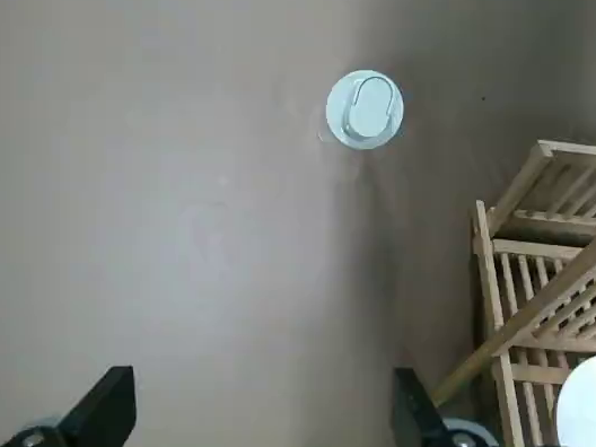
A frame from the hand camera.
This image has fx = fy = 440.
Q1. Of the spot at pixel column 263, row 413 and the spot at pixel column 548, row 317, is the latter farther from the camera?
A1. no

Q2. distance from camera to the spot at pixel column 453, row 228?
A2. ~586mm

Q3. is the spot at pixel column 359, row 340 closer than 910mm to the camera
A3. yes

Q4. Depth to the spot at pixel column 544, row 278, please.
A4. ~540mm

